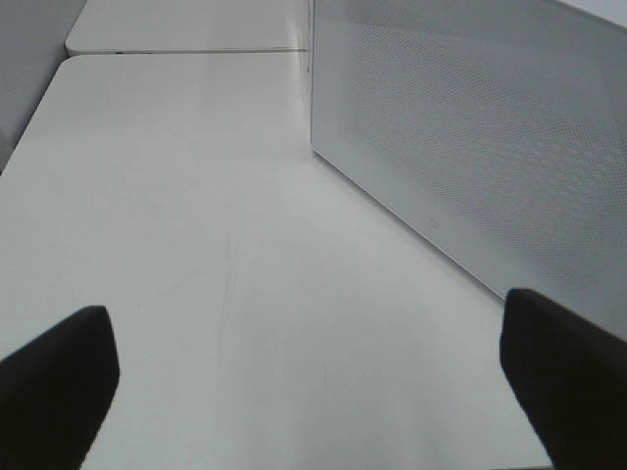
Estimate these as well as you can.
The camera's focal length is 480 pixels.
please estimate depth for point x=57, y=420 ~9.5 cm
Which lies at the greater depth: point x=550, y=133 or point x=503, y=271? point x=503, y=271
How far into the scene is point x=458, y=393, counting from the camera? ~37.6 cm
